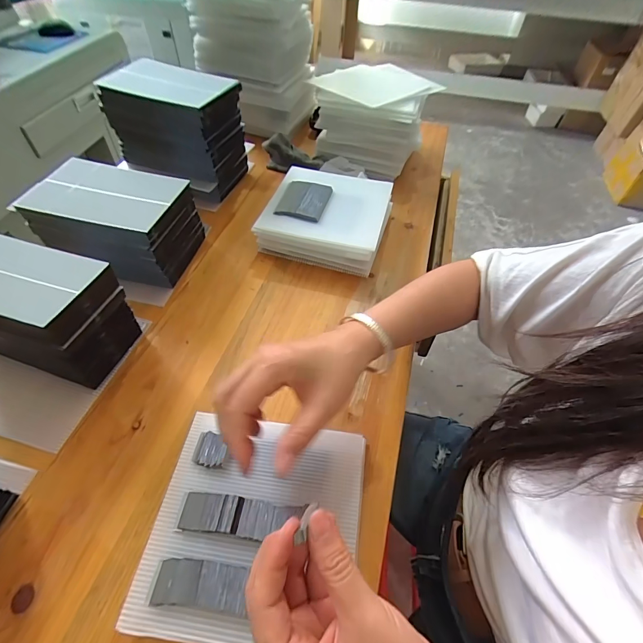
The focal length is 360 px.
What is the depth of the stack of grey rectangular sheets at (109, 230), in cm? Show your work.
Edge pixels: (15, 201), (204, 240)
Actual size ≈ 24.2 cm
Size in the image = √((204 - 15)² + (240 - 201)²) = 193 px
Distance from the camera = focal length × actual size / size in the image = 360 × 24.2 / 193 = 45.1 cm
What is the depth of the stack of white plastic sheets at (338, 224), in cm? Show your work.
Edge pixels: (266, 204), (383, 233)
Actual size ≈ 17.3 cm
Size in the image = √((383 - 266)² + (233 - 204)²) = 121 px
Distance from the camera = focal length × actual size / size in the image = 360 × 17.3 / 121 = 51.5 cm
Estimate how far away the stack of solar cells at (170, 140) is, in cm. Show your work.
Edge pixels: (95, 87), (241, 87)
Actual size ≈ 22.4 cm
Size in the image = 241 - 95 = 146 px
Distance from the camera = focal length × actual size / size in the image = 360 × 22.4 / 146 = 55.2 cm
